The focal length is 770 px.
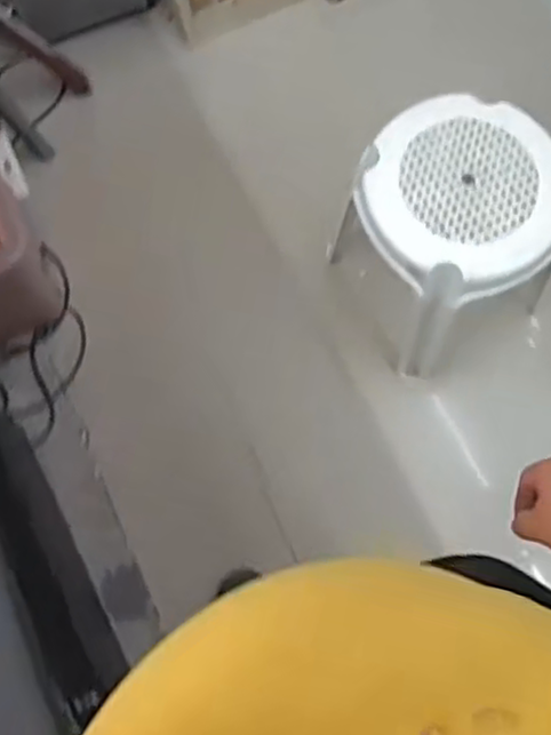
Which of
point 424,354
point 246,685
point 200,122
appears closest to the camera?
point 246,685

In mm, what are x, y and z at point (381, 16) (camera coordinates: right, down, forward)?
(260, -871, 1785)

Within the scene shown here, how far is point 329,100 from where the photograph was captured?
1.86 m

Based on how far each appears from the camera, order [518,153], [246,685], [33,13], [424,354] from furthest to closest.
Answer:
[33,13], [424,354], [518,153], [246,685]

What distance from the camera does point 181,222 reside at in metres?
1.89

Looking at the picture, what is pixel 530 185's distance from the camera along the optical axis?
113.6cm

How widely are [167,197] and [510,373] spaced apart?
91.6 centimetres

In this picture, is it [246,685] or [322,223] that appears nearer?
[246,685]

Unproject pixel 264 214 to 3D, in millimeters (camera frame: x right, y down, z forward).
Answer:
(-27, -393, 1923)

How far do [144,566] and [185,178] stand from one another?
877mm

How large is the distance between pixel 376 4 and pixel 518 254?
3.233 ft

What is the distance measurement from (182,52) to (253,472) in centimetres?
97.0

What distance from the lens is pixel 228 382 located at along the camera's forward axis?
1.66m

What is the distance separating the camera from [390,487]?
156.9 centimetres

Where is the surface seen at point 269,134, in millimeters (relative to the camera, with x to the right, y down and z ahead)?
(-17, -581, 1851)

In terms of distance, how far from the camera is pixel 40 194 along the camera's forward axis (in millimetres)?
1771

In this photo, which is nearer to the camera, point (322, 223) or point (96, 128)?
point (96, 128)

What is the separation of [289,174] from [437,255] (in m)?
0.86

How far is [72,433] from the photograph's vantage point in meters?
1.54

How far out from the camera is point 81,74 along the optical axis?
66.81 inches

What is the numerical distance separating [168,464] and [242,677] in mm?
1193

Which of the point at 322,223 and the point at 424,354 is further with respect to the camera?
the point at 322,223

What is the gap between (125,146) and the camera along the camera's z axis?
1.79 metres
